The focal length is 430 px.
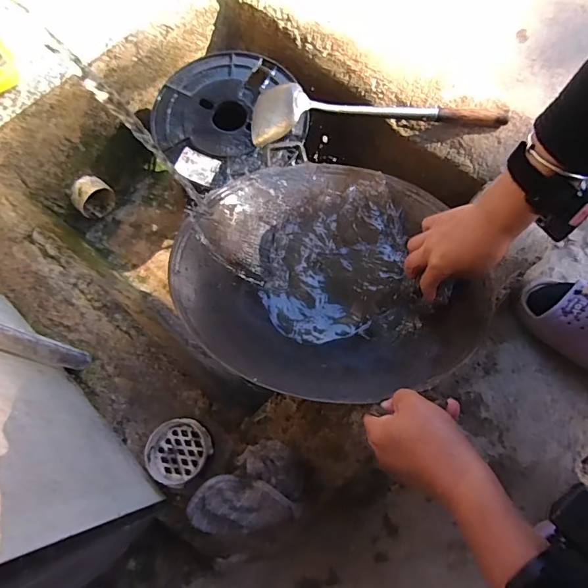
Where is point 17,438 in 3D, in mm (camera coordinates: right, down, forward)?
(-215, 112, 334)

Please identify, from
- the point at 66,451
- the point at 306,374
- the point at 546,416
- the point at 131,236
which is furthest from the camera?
the point at 131,236

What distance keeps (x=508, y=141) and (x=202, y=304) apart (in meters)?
0.543

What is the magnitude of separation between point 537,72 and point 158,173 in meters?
0.759

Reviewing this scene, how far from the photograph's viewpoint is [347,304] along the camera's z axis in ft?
1.872

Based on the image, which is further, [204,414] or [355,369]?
[204,414]

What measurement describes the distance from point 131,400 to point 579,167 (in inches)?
21.60

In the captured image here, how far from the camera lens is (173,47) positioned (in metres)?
0.791

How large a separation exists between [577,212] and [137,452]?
0.550 metres

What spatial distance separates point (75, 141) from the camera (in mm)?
762

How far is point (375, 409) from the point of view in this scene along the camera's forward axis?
37.8 centimetres

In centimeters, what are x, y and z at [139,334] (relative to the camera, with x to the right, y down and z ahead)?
(-21.1, 5.5, 58.3)

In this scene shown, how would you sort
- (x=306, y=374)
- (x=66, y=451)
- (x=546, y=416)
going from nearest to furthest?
(x=66, y=451) → (x=306, y=374) → (x=546, y=416)

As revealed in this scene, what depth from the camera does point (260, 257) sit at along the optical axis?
606 millimetres

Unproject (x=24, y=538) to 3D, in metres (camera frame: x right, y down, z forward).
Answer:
(-0.164, 0.148, 0.260)

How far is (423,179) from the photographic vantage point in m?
0.727

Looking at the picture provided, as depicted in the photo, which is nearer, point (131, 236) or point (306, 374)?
point (306, 374)

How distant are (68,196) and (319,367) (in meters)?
0.624

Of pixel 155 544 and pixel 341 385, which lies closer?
pixel 341 385

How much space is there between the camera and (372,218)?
61.2 centimetres

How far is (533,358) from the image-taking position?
2.014 ft

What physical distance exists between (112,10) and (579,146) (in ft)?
2.583

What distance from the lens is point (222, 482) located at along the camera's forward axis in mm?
479
